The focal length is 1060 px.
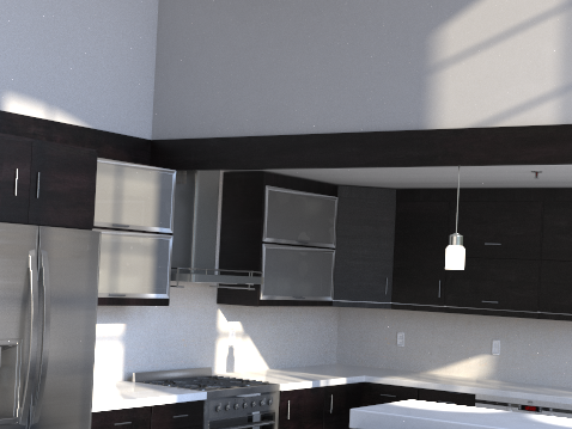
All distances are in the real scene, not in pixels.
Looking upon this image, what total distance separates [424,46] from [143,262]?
2.02 metres

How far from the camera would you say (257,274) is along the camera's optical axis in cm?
711

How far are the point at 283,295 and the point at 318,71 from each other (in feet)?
6.21

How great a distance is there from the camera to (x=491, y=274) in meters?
7.48

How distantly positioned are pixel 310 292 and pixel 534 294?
1.58 meters

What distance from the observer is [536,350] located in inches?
299

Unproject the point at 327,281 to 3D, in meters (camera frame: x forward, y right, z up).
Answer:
(7.79, 0.30, -0.49)

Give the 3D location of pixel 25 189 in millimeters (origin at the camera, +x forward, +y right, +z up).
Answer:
(5128, -1240, 118)

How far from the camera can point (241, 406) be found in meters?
6.44

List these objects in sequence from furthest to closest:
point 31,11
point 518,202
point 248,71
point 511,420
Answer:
point 518,202, point 248,71, point 31,11, point 511,420

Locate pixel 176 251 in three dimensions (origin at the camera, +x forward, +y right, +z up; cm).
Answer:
(671, -69, -24)

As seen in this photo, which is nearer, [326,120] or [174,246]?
[326,120]

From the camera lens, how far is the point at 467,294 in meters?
7.57

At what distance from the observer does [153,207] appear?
6.26m

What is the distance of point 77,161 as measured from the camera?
5.40 meters

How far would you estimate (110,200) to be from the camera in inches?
235

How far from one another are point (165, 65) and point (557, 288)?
9.90 ft

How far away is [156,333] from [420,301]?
207 centimetres

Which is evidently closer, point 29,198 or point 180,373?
point 29,198

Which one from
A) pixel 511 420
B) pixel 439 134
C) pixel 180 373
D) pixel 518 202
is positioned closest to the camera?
pixel 511 420

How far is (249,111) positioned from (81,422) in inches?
81.8

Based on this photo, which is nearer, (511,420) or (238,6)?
(511,420)

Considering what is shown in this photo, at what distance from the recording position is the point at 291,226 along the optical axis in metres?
7.41
